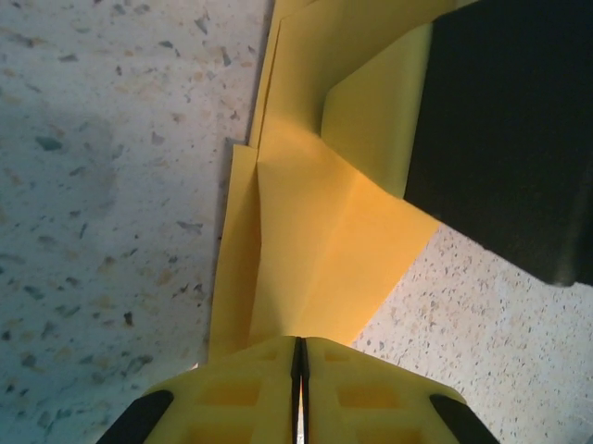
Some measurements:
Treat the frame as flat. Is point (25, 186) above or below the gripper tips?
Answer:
In the frame, point (25, 186) is above the gripper tips.
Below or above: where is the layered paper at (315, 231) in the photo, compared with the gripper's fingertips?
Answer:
In the photo, the layered paper at (315, 231) is above the gripper's fingertips.
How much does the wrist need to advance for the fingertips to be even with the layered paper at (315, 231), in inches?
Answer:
Roughly 1.2 in ahead of the tips.
